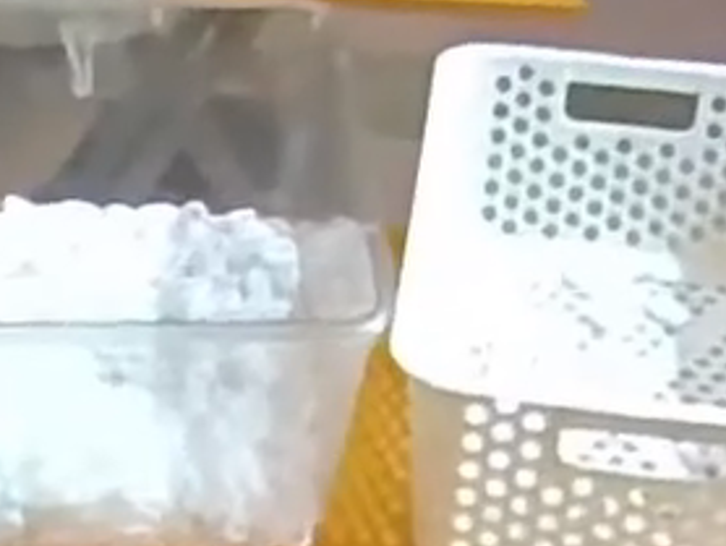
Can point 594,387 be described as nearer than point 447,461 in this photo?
No

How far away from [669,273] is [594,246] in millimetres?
43

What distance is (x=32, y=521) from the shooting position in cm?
69.4

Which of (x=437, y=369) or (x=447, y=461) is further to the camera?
(x=437, y=369)

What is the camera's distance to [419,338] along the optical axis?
876mm

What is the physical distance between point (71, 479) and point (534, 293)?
303 millimetres

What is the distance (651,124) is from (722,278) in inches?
3.55

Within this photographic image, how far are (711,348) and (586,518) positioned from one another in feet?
0.685

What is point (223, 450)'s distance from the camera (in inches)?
29.17

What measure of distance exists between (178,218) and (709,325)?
278 mm

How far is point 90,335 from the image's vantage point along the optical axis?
82.9 cm

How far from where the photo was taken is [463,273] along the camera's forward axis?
36.02 inches

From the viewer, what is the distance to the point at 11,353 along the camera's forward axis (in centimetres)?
80.7

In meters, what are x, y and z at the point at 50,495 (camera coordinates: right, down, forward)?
(-0.124, 0.089, 0.693)

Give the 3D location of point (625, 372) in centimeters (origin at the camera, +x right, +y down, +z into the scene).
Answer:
(12.9, 4.9, 86.6)

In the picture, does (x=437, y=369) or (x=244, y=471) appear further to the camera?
(x=437, y=369)

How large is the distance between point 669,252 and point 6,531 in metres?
0.411

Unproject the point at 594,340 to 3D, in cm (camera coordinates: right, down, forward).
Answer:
(11.7, 3.4, 88.6)

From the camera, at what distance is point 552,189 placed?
3.078 feet

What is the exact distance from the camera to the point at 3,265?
88.8 cm

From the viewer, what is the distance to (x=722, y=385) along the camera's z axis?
0.858m
